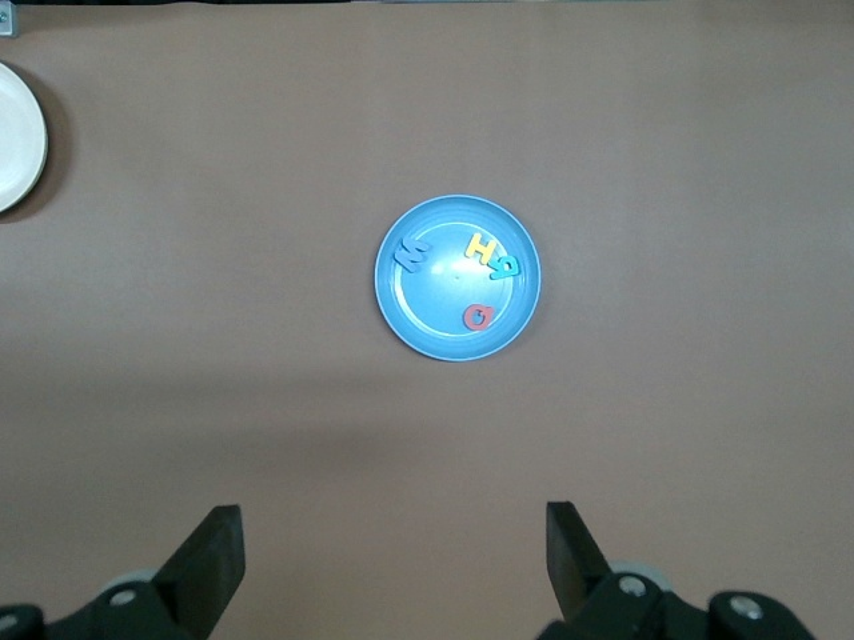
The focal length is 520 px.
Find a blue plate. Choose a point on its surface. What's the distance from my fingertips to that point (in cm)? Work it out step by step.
Where the fingertips would meet: at (395, 509), depth ≈ 16.4 cm
Blue plate: at (458, 260), depth ≈ 63.4 cm
Ahead = object depth − fingertip depth = 63.4 − 16.4 = 47.0 cm
Right of the fingertips ≈ 4.6 cm
Down from the fingertips ≈ -13.5 cm
Total distance = √(ahead² + right² + down²) = √(47.0² + 4.6² + (-13.5)²) = 49.1 cm
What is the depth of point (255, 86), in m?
0.632
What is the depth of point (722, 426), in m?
0.644
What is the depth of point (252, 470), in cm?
64.6
